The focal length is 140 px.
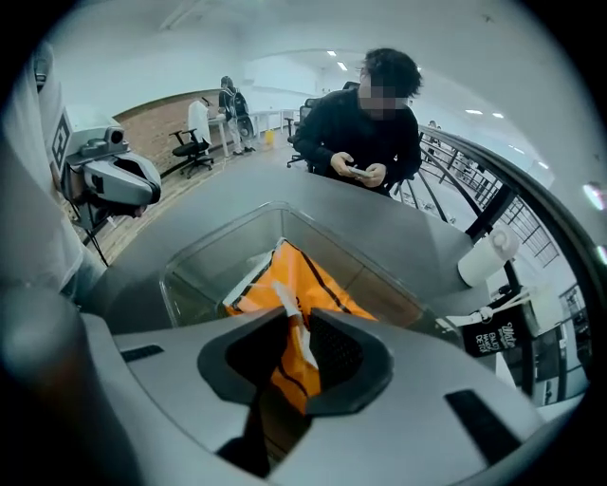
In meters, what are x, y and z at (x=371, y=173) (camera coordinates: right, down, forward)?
(0.272, -0.257, 0.498)

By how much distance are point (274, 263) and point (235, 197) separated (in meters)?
0.247

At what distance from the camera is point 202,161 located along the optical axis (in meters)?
2.121

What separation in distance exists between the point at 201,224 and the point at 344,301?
28.3 cm

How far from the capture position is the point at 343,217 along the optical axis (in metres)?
0.281

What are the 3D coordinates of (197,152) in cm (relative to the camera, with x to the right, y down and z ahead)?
(-171.2, -143.7, 185.2)

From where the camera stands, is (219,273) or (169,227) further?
(169,227)

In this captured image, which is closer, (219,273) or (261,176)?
(219,273)

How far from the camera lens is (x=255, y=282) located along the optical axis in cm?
12.5

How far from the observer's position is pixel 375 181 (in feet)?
1.702

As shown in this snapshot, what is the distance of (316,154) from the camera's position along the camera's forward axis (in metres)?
0.591

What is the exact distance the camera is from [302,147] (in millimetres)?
627

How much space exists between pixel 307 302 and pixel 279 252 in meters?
0.053

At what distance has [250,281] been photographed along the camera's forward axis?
126 mm

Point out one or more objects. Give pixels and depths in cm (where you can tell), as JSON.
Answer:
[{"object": "orange tissue pack", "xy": [313, 284], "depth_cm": 12.4}, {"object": "clear holder", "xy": [205, 267]}]

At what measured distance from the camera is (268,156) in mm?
2508

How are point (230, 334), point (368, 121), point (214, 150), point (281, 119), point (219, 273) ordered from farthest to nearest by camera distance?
point (281, 119)
point (214, 150)
point (368, 121)
point (219, 273)
point (230, 334)

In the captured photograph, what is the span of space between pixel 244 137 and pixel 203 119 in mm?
927
